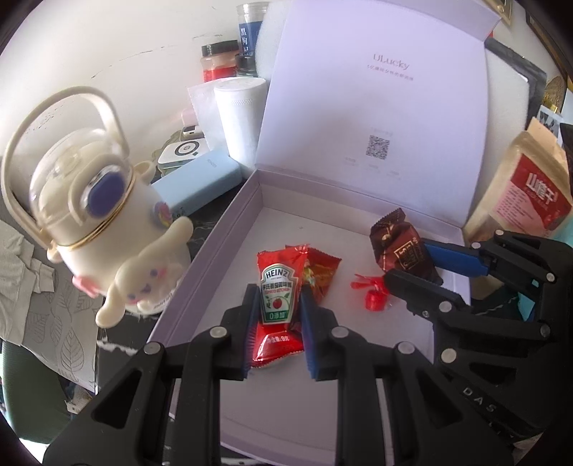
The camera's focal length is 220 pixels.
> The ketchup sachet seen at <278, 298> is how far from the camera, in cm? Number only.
11.4
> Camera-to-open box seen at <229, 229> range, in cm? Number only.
19.5
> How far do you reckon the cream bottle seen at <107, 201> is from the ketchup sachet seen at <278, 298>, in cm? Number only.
10.5
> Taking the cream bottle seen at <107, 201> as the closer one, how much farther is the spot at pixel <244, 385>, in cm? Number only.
5.7
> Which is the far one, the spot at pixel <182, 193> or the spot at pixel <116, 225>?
spot at pixel <182, 193>
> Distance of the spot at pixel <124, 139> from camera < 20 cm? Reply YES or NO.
YES
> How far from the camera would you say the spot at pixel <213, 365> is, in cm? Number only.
6.2
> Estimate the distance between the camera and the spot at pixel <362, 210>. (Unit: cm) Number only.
20.5
